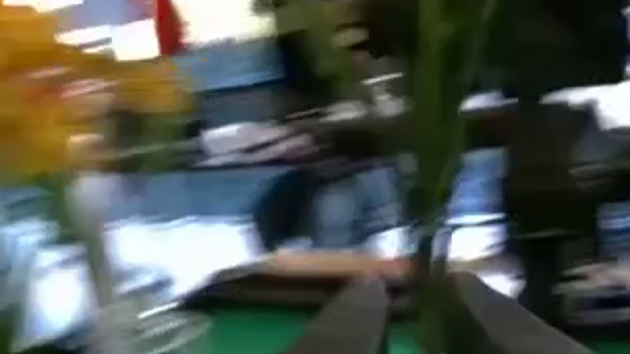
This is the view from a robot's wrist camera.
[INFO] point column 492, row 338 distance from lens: 0.08 metres
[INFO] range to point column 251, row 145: 2.45 metres
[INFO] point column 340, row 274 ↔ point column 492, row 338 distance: 0.67 metres
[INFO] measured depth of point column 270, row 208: 2.47 metres
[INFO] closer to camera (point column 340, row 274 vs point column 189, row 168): point column 340, row 274
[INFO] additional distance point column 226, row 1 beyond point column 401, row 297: 2.64 metres
